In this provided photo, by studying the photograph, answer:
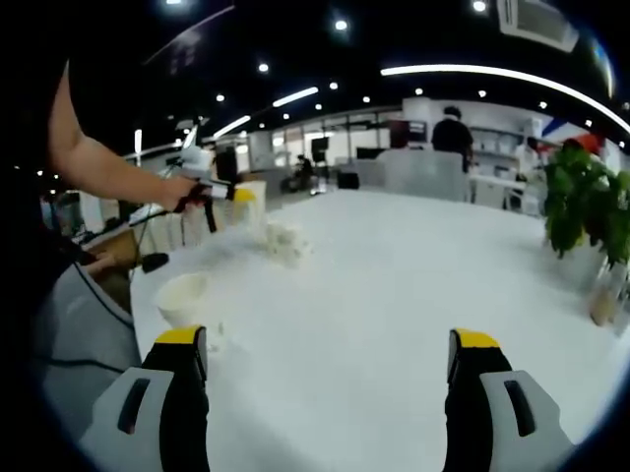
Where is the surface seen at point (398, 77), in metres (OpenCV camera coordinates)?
(1.555, -3.470, 3.259)

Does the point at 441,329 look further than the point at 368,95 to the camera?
No

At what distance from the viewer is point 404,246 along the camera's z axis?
1.571 feet

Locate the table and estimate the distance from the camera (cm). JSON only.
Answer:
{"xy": [394, 275], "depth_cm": 36.6}

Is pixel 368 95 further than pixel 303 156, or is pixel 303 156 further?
pixel 303 156

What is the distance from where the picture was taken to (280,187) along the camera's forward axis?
18.298 feet

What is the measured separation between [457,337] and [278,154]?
6.15 m

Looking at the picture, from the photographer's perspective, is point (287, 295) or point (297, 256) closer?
point (287, 295)

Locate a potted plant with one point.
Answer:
[581, 206]

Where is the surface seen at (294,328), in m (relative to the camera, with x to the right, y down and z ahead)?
(-0.042, 0.122, 0.263)

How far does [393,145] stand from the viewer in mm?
2677

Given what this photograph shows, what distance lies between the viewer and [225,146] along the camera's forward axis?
5.07 m

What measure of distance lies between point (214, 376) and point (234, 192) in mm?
345

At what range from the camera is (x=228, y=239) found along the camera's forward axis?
0.61 m

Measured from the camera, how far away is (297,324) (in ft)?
0.89

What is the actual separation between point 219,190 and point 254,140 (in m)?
5.86

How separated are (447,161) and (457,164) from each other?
0.06 m

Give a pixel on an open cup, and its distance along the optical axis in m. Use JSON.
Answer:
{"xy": [182, 297], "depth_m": 0.205}

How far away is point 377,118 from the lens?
4.90m

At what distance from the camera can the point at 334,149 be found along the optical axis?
5.53m
